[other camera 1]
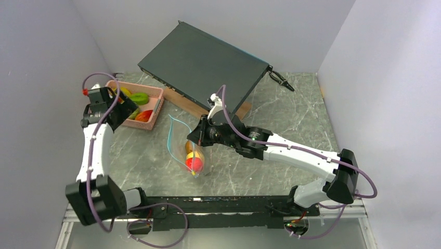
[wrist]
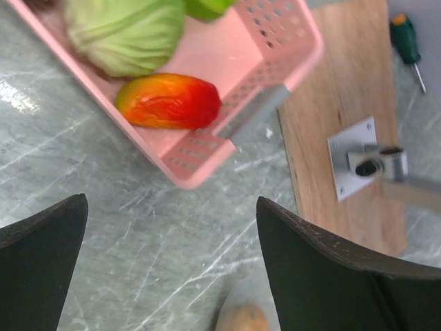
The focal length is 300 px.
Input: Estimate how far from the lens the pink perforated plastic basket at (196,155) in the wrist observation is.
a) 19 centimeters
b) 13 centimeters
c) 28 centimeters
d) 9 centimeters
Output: c
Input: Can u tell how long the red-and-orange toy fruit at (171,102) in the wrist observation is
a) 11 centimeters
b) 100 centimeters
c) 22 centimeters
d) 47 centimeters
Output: a
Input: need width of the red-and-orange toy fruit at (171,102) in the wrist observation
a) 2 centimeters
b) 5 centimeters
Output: b
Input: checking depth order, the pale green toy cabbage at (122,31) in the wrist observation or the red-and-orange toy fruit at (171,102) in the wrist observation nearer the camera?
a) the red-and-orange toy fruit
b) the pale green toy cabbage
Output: b
